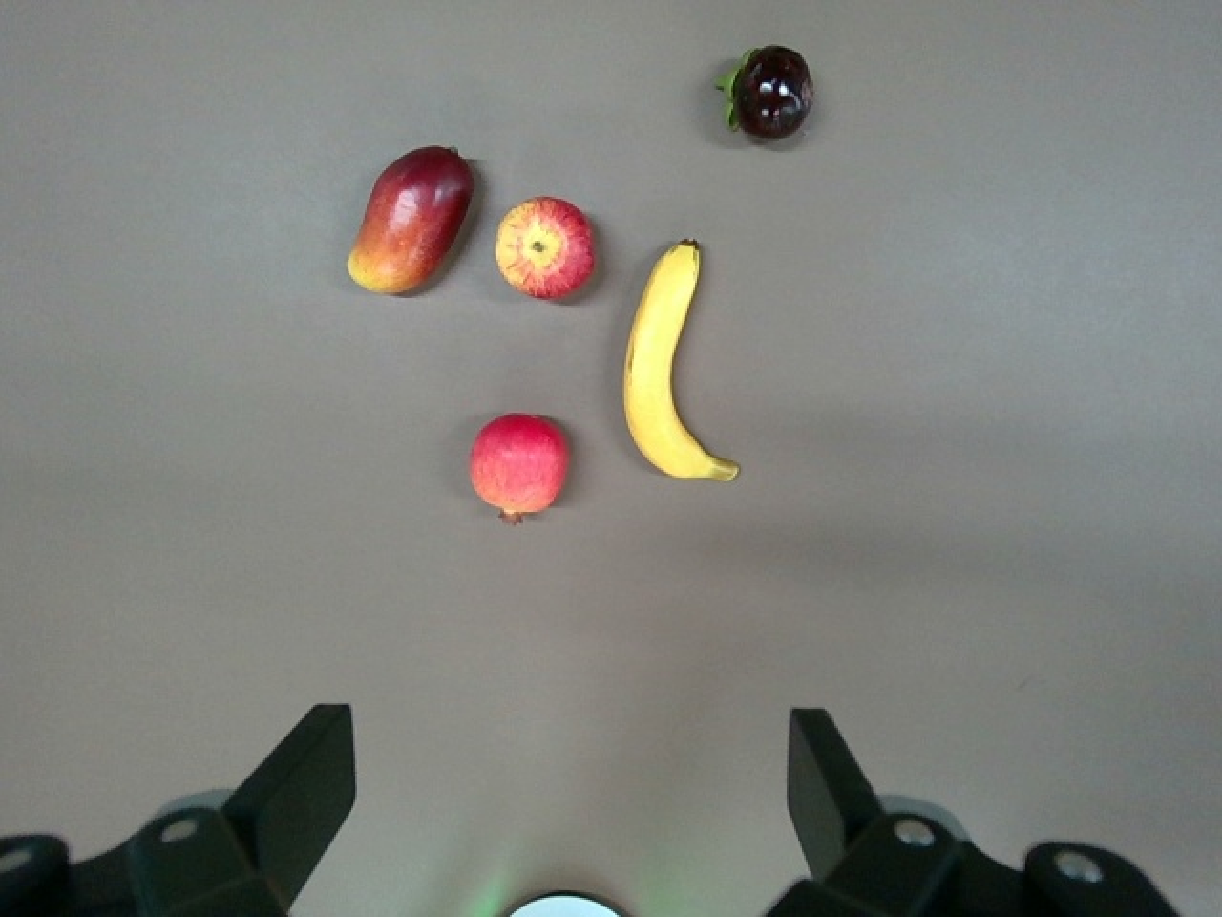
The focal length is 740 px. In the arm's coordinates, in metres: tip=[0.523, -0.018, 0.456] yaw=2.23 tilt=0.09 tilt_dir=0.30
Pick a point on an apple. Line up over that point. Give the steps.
Apple: pixel (545, 237)
Where the gripper would land: (622, 447)
Gap right in the image ≈ -0.051 m
Gap up in the image ≈ 0.162 m
Image right, in the arm's axes = (cos(yaw), sin(yaw)) = (cos(2.23), sin(2.23)) = (-0.612, 0.790)
Image up, in the arm's axes = (-sin(yaw), cos(yaw)) = (-0.790, -0.612)
Move = gap right × image right + gap up × image up = -0.051 × (-0.612, 0.790) + 0.162 × (-0.790, -0.612) = (-0.097, -0.139) m
Goal = tip + move = (0.523, -0.018) + (-0.097, -0.139) = (0.426, -0.157) m
Distance to move = √((-0.097)² + (-0.139)²) = 0.169 m
Already lined up (within 0.02 m)? 0.169 ≥ 0.02, so no
